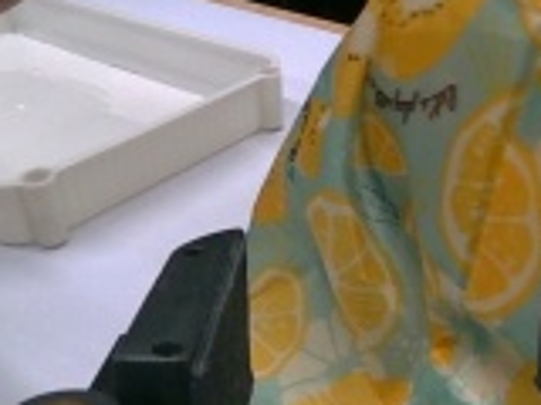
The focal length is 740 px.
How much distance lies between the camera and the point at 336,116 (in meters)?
0.203

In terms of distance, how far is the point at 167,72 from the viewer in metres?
0.532

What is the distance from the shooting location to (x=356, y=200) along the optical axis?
19.8cm

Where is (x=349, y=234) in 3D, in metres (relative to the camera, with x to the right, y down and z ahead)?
(0.022, 0.009, 0.199)

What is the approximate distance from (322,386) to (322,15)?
155.8cm

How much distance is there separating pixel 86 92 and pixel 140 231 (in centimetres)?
18.8

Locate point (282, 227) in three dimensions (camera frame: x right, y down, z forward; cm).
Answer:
(0.4, 0.8, 23.7)

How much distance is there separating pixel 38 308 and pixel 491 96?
237 mm

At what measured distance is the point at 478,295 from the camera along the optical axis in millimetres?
167

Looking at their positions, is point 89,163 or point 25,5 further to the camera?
point 25,5

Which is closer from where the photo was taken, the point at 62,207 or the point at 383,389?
the point at 383,389

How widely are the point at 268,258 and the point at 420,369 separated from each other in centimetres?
7.4

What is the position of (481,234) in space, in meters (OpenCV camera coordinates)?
(0.048, 0.007, 0.164)

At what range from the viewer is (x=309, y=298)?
0.229m

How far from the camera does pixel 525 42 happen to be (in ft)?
0.489

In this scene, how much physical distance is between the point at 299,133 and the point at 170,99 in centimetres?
29.8

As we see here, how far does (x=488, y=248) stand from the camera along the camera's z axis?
0.164 metres

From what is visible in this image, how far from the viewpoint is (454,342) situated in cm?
17.8

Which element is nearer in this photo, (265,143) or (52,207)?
(52,207)

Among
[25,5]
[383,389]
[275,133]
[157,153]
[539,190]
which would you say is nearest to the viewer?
[539,190]

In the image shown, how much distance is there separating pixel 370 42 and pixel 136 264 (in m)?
0.197

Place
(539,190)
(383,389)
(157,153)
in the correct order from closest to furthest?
(539,190), (383,389), (157,153)

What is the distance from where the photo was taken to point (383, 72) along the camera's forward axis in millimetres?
185
